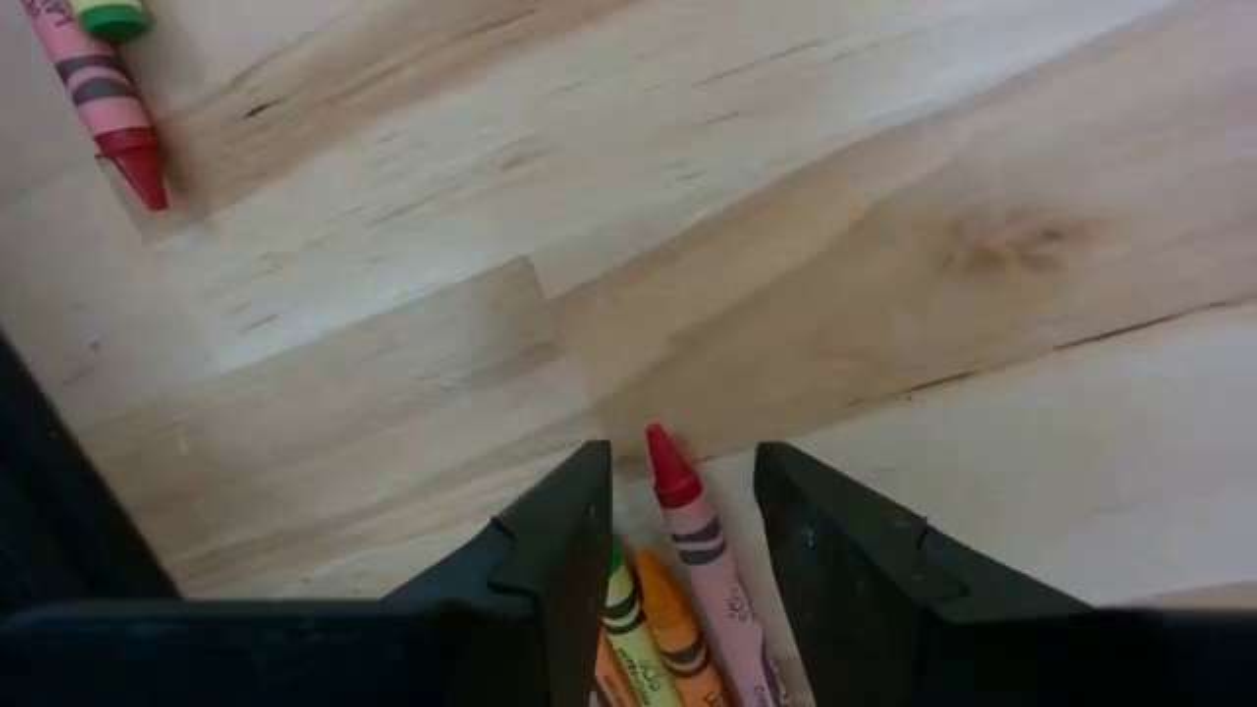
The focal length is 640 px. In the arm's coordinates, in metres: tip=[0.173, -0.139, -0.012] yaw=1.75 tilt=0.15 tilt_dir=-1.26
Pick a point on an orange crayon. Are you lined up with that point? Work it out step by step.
Orange crayon: pixel (670, 617)
Spot straight below the gripper: (693, 470)
Offset right in the image ≈ -0.003 m
Offset up in the image ≈ -0.026 m
Image right, in the arm's axes = (cos(yaw), sin(yaw)) = (cos(1.75), sin(1.75)) = (-0.178, 0.984)
Image up, in the arm's axes = (-sin(yaw), cos(yaw)) = (-0.984, -0.178)
Move = offset right * image right + offset up * image up = -0.003 * (-0.178, 0.984) + (-0.026) * (-0.984, -0.178) = (0.026, 0.002) m
Target = tip + move = (0.173, -0.139) + (0.026, 0.002) = (0.199, -0.137) m
Distance to move = sqrt(0.026^2 + 0.002^2) = 0.026 m
Lined up (within 0.02 m)? 0.026 >= 0.02, so no
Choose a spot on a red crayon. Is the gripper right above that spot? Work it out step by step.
Red crayon: pixel (85, 57)
Spot straight below the gripper: (693, 470)
Offset right in the image ≈ -0.099 m
Offset up in the image ≈ 0.066 m
Image right, in the arm's axes = (cos(yaw), sin(yaw)) = (cos(1.75), sin(1.75)) = (-0.178, 0.984)
Image up, in the arm's axes = (-sin(yaw), cos(yaw)) = (-0.984, -0.178)
Move = offset right * image right + offset up * image up = -0.099 * (-0.178, 0.984) + 0.066 * (-0.984, -0.178) = (-0.047, -0.109) m
Target = tip + move = (0.173, -0.139) + (-0.047, -0.109) = (0.126, -0.248) m
Distance to move = sqrt((-0.047)^2 + (-0.109)^2) = 0.119 m
Lined up (within 0.02 m)? 0.119 >= 0.02, so no
